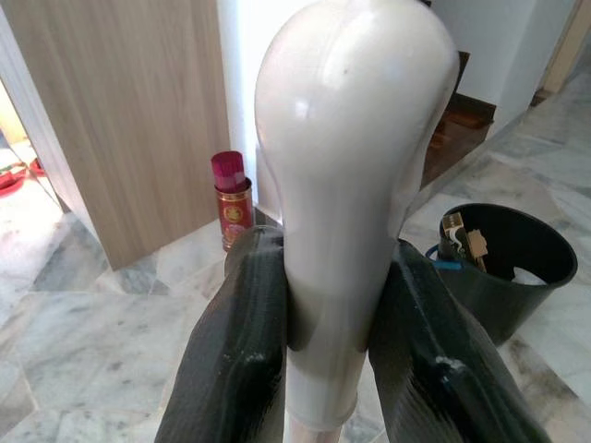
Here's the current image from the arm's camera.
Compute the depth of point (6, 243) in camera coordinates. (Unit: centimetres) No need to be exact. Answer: That's 122 cm.
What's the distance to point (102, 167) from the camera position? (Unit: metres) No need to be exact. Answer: That's 0.95 m.
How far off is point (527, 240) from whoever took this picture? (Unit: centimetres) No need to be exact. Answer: It's 91 cm away.
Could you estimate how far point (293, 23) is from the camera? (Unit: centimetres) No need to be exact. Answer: I'd estimate 6 cm.
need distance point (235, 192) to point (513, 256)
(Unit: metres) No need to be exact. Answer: Roughly 0.75 m in a straight line.
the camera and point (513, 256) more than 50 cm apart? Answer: yes
